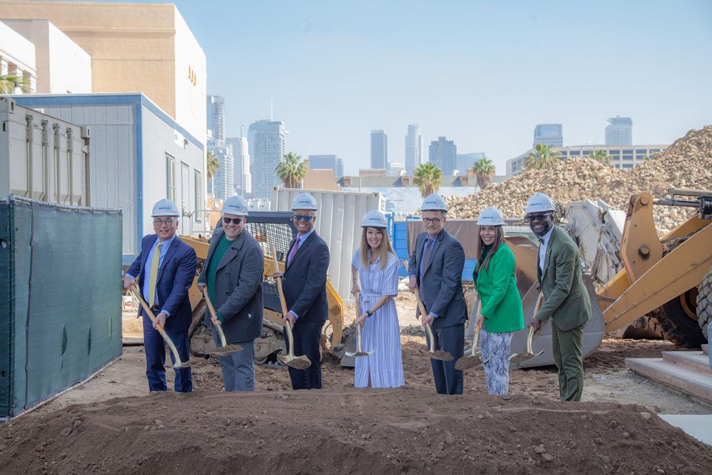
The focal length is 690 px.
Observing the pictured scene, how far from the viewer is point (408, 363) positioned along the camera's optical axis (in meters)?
9.62

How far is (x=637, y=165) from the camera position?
125ft

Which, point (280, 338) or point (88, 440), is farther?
point (280, 338)

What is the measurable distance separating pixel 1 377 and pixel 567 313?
15.1 ft

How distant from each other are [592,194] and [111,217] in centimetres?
3248

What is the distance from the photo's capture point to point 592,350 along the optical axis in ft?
29.3

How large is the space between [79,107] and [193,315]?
693 cm

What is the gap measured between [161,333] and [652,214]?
24.0 ft

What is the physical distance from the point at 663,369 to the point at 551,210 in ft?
10.4

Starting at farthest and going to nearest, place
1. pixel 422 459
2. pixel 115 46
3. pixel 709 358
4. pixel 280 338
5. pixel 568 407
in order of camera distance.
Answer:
pixel 115 46 > pixel 280 338 > pixel 709 358 > pixel 568 407 > pixel 422 459

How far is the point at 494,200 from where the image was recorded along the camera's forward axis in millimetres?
39781

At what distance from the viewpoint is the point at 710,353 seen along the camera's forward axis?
6207mm

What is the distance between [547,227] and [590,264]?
7.07 metres

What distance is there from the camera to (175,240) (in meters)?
6.06

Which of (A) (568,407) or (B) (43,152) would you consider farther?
(B) (43,152)

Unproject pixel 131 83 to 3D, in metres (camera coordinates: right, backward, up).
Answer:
(-10.21, -31.22, 6.98)

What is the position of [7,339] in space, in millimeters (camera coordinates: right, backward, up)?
(-2730, -5371, -796)

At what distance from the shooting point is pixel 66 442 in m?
3.91

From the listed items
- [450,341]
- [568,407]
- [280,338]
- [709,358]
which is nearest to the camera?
[568,407]

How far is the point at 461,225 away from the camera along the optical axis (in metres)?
18.2

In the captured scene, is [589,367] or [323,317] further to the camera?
[589,367]

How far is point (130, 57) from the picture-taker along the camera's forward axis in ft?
102

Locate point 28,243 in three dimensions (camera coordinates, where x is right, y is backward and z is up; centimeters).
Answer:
(-269, -564, -5)
